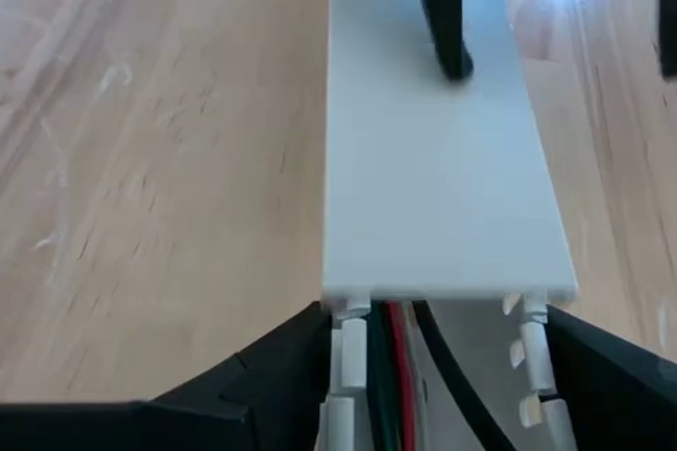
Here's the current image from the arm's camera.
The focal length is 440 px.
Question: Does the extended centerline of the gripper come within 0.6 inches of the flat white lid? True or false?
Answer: False.

